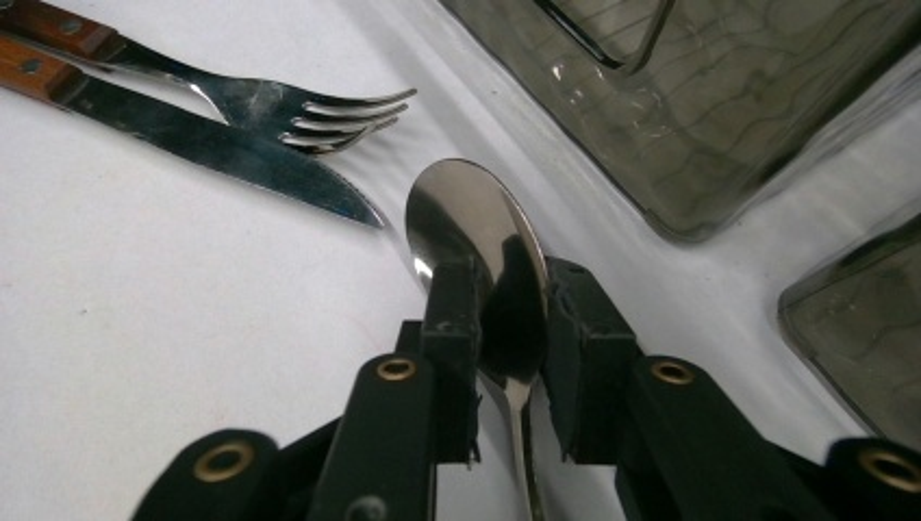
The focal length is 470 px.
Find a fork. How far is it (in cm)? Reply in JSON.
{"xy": [318, 122], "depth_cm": 13.6}
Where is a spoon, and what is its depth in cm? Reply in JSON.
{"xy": [468, 224], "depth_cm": 9.2}
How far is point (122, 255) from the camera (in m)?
0.123
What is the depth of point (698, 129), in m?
0.097
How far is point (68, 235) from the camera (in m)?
0.126
